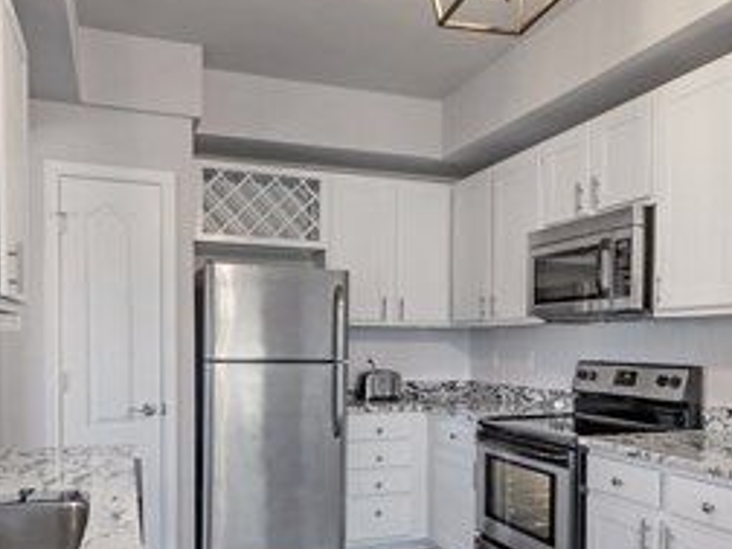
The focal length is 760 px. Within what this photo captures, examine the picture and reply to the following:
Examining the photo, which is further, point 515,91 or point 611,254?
point 515,91

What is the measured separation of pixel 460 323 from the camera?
15.3 feet

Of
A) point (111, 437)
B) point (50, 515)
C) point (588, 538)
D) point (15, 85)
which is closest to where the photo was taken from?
point (50, 515)

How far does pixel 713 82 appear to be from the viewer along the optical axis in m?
2.79

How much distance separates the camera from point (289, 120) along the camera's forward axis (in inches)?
175

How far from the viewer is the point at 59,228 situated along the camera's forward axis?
3.73 m

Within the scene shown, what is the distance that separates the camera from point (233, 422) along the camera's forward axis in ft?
12.6

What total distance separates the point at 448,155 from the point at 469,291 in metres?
0.84

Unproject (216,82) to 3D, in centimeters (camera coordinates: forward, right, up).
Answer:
(432, -81, 101)

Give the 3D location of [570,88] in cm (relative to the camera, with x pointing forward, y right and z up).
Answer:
(347, 91, 80)

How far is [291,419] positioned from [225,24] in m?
1.94

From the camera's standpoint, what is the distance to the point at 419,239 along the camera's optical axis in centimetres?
476

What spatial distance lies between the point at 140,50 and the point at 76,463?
230 cm

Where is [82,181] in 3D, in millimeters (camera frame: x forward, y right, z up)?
(3807, -1373, 427)

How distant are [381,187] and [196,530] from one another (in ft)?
7.42

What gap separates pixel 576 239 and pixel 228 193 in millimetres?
1983

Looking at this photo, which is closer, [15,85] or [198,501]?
[15,85]

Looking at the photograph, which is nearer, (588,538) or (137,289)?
(588,538)

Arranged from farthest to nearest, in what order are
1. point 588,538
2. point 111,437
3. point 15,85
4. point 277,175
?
point 277,175 → point 111,437 → point 588,538 → point 15,85

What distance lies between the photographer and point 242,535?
3.77 m

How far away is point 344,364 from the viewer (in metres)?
4.01

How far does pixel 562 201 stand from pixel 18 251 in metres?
2.42

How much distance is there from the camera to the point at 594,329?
12.8 ft
